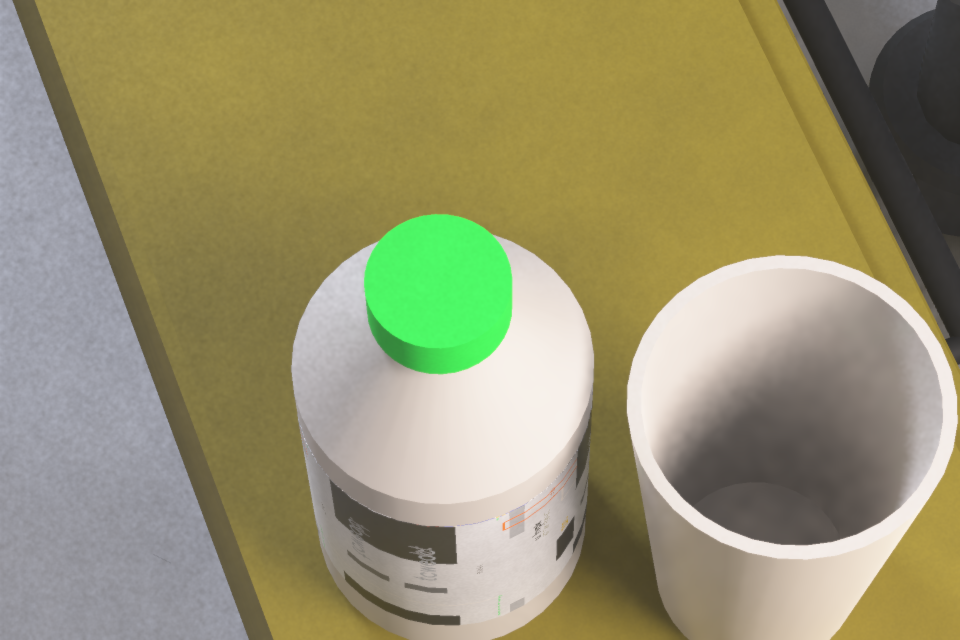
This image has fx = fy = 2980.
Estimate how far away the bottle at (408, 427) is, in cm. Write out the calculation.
True size: about 6.3 cm
Edges: (299, 427), (590, 427)
Apparent size = 590 - 299 = 291 px
Distance = focal length * true size / apparent size = 2980 * 6.3 / 291 = 64.5 cm
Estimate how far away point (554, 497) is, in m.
0.651
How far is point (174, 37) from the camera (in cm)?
78.1
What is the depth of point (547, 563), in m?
0.685
